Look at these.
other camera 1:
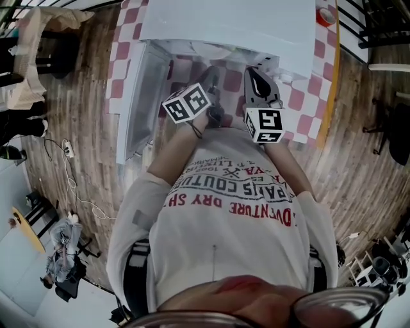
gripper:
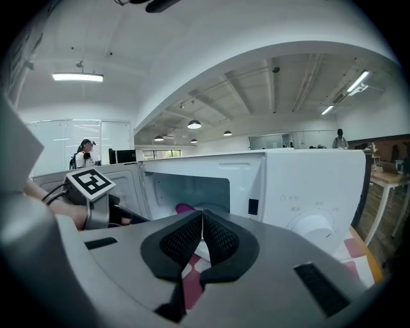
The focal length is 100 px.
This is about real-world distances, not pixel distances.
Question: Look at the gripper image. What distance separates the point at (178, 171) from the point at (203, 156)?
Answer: ~2.6 in

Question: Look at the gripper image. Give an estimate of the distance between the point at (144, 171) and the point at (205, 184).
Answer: ~10.9 in

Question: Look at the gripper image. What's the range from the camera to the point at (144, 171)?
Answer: ~11.2 in

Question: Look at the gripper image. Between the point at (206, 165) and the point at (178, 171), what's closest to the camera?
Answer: The point at (206, 165)

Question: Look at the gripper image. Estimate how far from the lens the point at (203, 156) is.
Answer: ~5.9 in

